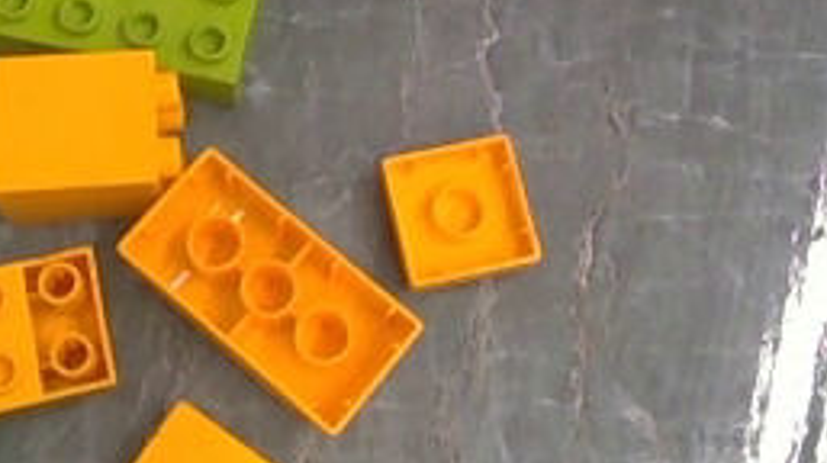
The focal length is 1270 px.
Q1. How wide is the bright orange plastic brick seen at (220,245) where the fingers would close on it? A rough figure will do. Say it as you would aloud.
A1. Three centimetres

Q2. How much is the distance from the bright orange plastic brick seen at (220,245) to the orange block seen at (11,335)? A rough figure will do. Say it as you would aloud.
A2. Five centimetres

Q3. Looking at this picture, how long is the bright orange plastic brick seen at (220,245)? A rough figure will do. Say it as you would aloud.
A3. Six centimetres

